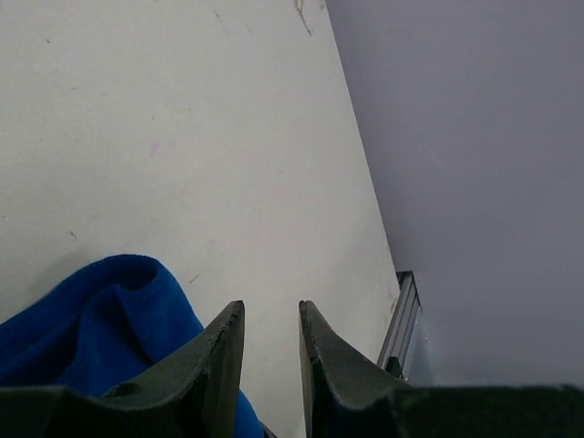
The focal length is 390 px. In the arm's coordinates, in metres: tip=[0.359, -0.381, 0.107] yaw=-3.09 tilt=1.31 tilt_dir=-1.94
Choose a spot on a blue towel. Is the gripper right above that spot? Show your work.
Blue towel: at (121, 314)
Where the gripper would land: (117, 312)
Offset right in the image ≈ -0.022 m
Offset up in the image ≈ -0.003 m
Image right, in the arm's axes = (cos(yaw), sin(yaw)) = (cos(-3.09), sin(-3.09)) = (-0.999, -0.052)
Image up, in the arm's axes = (-sin(yaw), cos(yaw)) = (0.052, -0.999)
Move = offset right · image right + offset up · image up = -0.022 · (-0.999, -0.052) + (-0.003) · (0.052, -0.999) = (0.022, 0.004) m
New position = tip + move = (0.359, -0.381) + (0.022, 0.004) = (0.381, -0.377) m
Distance to move = √(0.022² + 0.004²) = 0.022 m
Lined up (within 0.02 m)? 0.022 ≥ 0.02, so no
